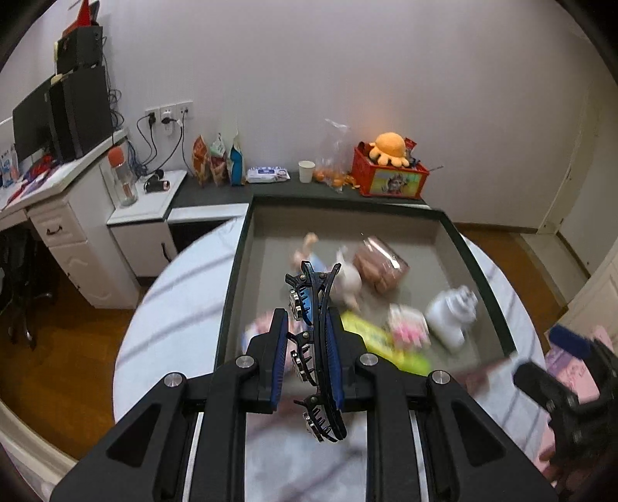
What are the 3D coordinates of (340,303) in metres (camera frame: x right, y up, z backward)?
(0.038, -0.049, -0.236)

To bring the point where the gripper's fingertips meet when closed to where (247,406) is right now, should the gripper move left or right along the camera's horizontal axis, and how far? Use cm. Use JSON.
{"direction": "left", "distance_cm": 1.7}

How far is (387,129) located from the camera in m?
1.027

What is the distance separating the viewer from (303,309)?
129mm

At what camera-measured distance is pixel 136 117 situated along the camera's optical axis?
2.595ft

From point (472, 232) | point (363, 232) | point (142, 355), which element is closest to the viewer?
point (142, 355)

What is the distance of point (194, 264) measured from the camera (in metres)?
0.278

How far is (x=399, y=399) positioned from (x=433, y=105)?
54.03 inches

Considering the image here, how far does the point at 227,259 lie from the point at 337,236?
152mm

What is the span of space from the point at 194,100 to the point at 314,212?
3.107ft

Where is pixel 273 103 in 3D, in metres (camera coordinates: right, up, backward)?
(-0.133, 0.665, -0.894)

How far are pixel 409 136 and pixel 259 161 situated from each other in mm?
791

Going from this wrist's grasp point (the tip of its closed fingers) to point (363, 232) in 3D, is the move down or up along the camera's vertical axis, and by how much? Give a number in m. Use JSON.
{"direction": "up", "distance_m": 0.066}

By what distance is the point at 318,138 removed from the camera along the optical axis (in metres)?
1.035

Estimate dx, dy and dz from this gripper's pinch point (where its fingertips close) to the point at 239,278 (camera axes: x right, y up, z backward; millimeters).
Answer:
(-64, 10, -104)

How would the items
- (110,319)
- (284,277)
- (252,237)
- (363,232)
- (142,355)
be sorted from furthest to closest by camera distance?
(110,319) > (363,232) > (252,237) > (284,277) > (142,355)

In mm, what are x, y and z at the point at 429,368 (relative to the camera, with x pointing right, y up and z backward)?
(130, -118, -200)

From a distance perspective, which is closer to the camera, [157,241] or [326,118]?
[157,241]

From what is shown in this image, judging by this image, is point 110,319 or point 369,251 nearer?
point 369,251

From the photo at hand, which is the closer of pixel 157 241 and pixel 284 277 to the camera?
pixel 284 277

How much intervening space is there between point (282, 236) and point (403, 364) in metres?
0.218

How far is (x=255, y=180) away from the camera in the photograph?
102.8cm

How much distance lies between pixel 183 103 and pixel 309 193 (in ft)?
2.387

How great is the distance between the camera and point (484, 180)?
1.308m

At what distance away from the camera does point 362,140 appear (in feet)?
3.476

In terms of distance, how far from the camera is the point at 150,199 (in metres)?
0.846

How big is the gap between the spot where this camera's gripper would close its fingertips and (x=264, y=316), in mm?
117
